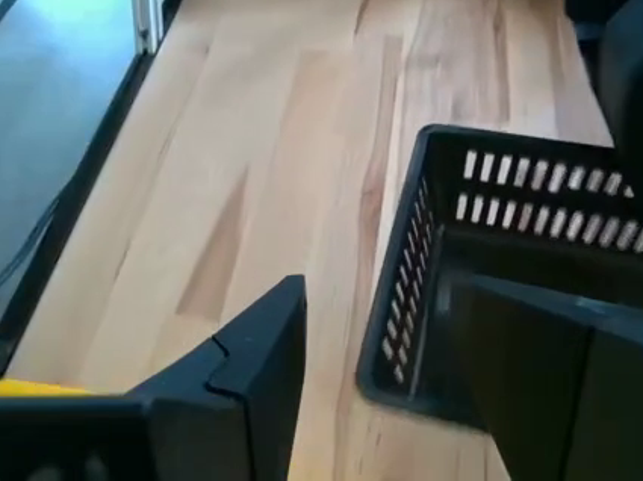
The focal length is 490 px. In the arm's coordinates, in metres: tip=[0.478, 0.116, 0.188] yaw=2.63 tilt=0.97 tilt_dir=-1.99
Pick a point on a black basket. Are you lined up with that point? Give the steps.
Black basket: pixel (519, 211)
Spot straight below the gripper: (399, 440)
Offset right in the image ≈ 0.074 m
Offset up in the image ≈ 0.105 m
Image right, in the arm's axes = (cos(yaw), sin(yaw)) = (cos(2.63), sin(2.63)) = (-0.872, 0.490)
Image up, in the arm's axes = (-sin(yaw), cos(yaw)) = (-0.490, -0.872)
Move = offset right * image right + offset up * image up = 0.074 * (-0.872, 0.490) + 0.105 * (-0.490, -0.872) = (-0.116, -0.055) m
Goal = tip + move = (0.478, 0.116) + (-0.116, -0.055) = (0.362, 0.061) m
Distance to move = sqrt((-0.116)^2 + (-0.055)^2) = 0.128 m
Lined up (within 0.02 m)? 0.128 >= 0.02, so no
